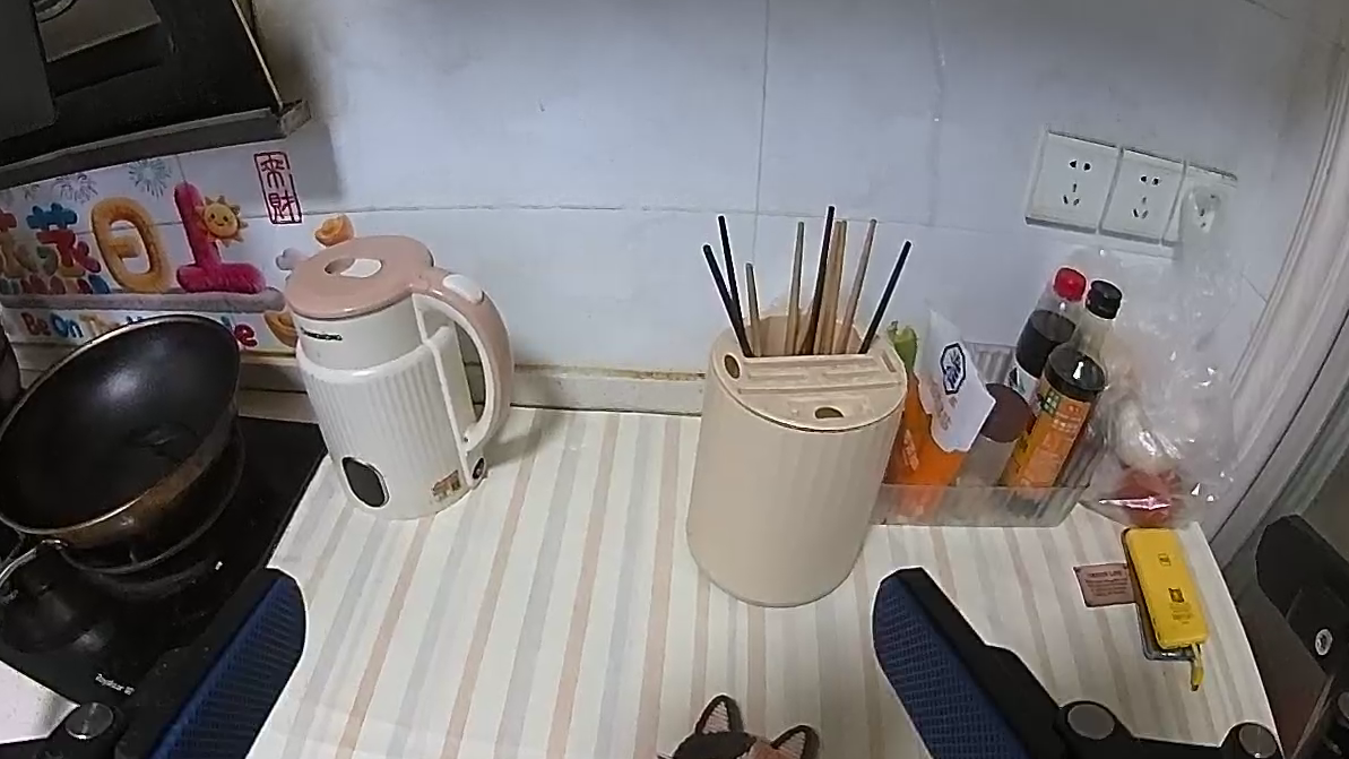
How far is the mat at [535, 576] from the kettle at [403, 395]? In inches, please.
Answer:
7 in
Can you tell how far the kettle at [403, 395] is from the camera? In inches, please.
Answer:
21 in
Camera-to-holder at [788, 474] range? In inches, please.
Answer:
17 in
